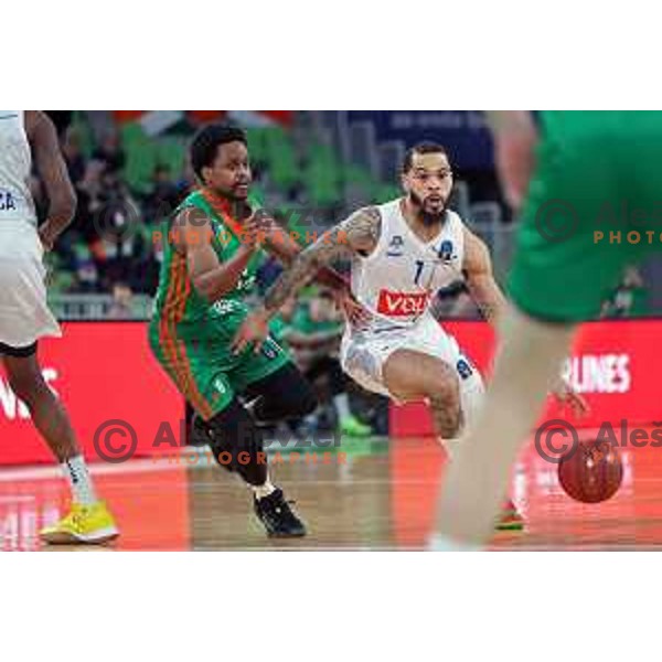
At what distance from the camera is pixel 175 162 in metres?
19.0

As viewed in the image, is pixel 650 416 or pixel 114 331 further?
pixel 650 416

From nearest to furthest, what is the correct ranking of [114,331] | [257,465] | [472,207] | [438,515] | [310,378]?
[438,515] → [257,465] → [114,331] → [310,378] → [472,207]

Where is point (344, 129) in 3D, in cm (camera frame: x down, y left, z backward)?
(-241, -16, -2138)

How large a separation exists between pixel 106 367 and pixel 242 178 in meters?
5.74

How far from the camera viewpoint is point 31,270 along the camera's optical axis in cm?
791

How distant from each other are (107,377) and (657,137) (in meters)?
10.4

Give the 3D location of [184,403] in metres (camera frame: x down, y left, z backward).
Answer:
(0.58, 1.17, -14.34)

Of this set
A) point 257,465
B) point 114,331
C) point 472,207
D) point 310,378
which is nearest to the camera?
point 257,465

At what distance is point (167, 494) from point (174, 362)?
288 cm

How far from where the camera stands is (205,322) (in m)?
8.48

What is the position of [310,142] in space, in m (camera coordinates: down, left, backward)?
(-2.22, 0.24, -21.05)

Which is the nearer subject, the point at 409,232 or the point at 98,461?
the point at 409,232

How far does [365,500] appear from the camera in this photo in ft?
34.2

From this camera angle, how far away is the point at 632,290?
58.7 feet

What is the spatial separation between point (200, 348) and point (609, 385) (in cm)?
909

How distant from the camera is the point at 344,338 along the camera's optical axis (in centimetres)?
884

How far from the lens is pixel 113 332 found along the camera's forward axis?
45.5 ft

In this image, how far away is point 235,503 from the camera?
10516mm

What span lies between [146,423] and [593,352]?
478 centimetres

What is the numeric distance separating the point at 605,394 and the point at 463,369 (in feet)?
28.8

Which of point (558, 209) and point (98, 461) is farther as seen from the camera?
point (98, 461)

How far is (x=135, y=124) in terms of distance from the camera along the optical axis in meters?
19.8
